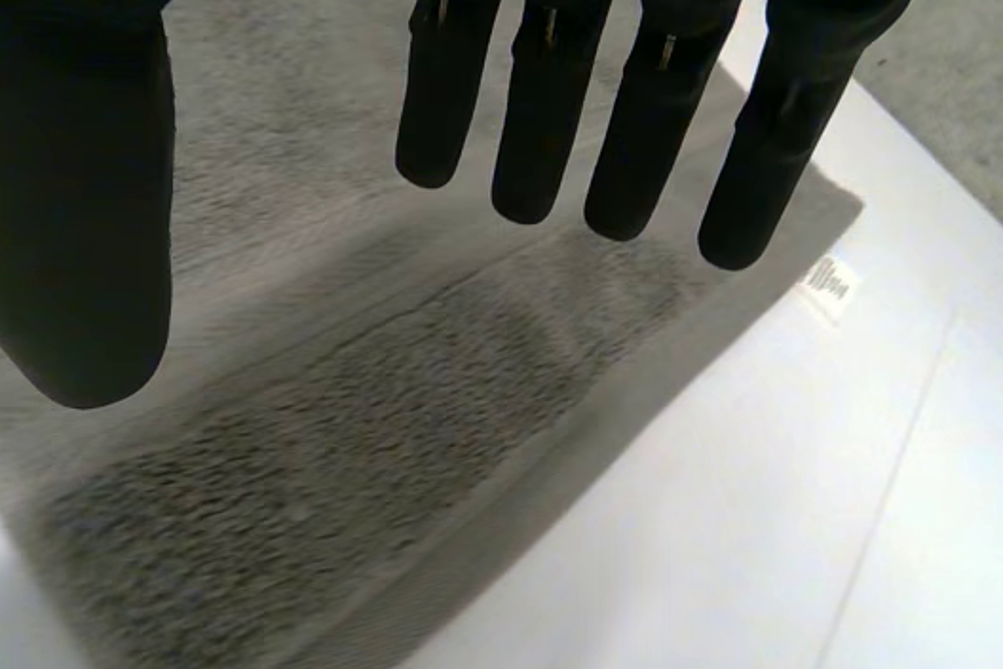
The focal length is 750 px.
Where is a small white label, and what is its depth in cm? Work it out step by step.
Position in the image: (829, 286)
Edges: (812, 269), (849, 303)
Size in the image = √((849 - 812)² + (303 - 269)²) = 50 px
True size ≈ 2.3 cm
Distance = focal length × true size / size in the image = 750 × 2.3 / 50 = 34.5 cm
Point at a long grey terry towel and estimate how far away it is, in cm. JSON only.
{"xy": [401, 371], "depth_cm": 20.6}
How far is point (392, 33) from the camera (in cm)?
27.8
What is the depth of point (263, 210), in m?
0.212
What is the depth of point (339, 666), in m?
0.161
